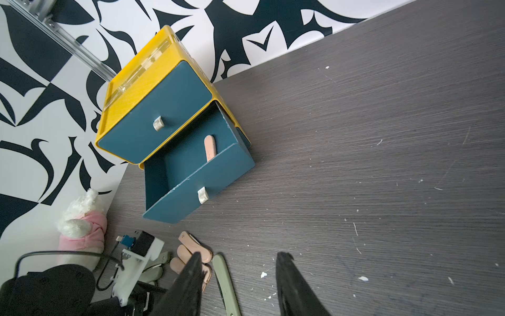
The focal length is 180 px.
[request] Which direction, left or right, aligns the end effector with the drawer at 181,94?
[reply] In this image, the drawer at 181,94 sits on the gripper's left.
[request] how much further does the gripper need to advance to be level with the drawer at 181,94
A rough figure will do.
[reply] The forward distance from the fingertips along the tool axis to the drawer at 181,94 is 216mm.
[request] Given the wrist camera frame, should the end effector be moved up or down to point directly at the drawer at 181,94?
[reply] For pointing at the drawer at 181,94, the required shift in the wrist image is up.
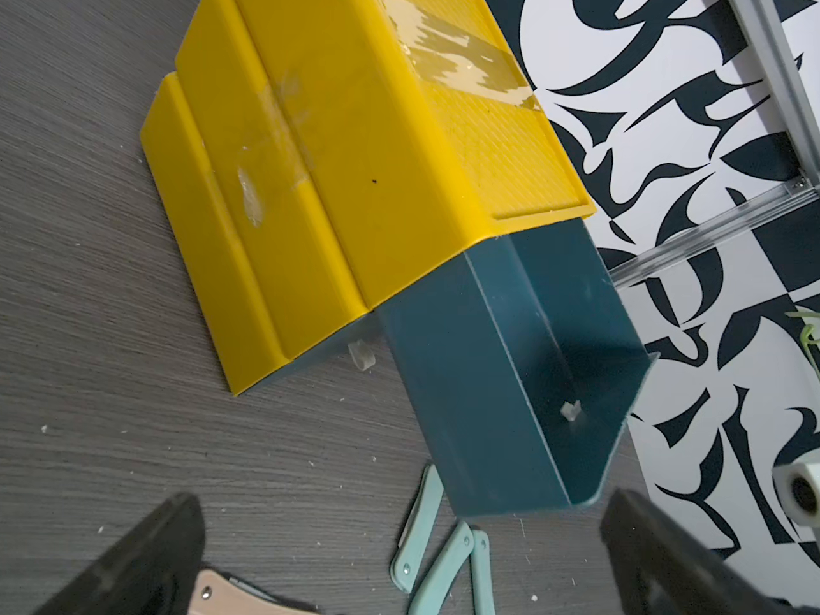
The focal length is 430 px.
[request] Which direction, left or right, aligns the end effector with the teal knife at 430,596?
[reply] In this image, the teal knife at 430,596 sits on the gripper's right.
[request] how much further does the gripper need to advance to be level with the teal knife at 430,596
A rough figure will do.
[reply] The forward distance from the fingertips along the tool axis to the teal knife at 430,596 is 130mm.
[request] Given the wrist camera frame, should the end effector be moved up or down to point directly at the teal knife at 430,596?
[reply] For pointing at the teal knife at 430,596, the required shift in the wrist image is down.
